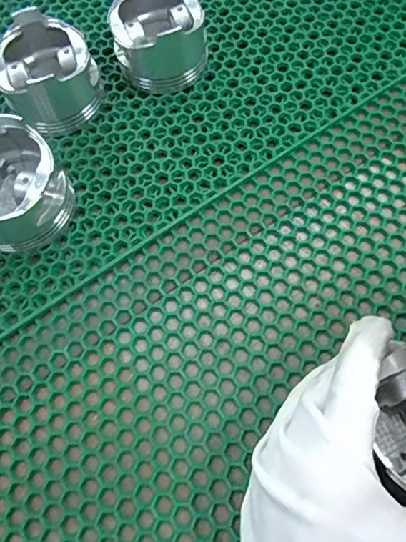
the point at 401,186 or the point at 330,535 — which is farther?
the point at 401,186

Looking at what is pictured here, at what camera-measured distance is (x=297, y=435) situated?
225mm

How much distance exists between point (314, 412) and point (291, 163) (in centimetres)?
18.7

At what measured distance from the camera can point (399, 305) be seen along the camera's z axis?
0.302 metres

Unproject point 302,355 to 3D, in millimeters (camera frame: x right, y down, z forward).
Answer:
(61, 51, 296)

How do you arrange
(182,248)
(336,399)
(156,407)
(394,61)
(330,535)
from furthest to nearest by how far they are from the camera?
(394,61), (182,248), (156,407), (336,399), (330,535)

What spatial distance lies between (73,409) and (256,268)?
143mm

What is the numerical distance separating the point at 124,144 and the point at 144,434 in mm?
204

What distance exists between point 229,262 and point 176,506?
0.478 feet

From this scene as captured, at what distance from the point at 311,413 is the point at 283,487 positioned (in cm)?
3.4

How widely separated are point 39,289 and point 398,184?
10.14 inches

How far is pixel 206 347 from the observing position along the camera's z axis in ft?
0.995

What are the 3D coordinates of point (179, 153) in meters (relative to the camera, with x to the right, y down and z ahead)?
(-0.017, -0.088, 0.352)

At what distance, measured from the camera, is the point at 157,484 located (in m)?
0.277

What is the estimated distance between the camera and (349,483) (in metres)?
0.204

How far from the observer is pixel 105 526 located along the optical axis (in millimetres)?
273

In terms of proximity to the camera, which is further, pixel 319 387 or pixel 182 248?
pixel 182 248

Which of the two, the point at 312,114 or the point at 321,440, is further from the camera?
the point at 312,114

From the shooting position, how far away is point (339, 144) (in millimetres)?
345

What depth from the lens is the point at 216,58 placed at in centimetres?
38.4

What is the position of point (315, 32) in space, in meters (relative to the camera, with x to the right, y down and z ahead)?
(0.095, -0.200, 0.384)

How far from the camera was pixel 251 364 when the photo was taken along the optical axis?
0.974 feet

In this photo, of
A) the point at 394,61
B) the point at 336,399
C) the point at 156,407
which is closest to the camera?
the point at 336,399
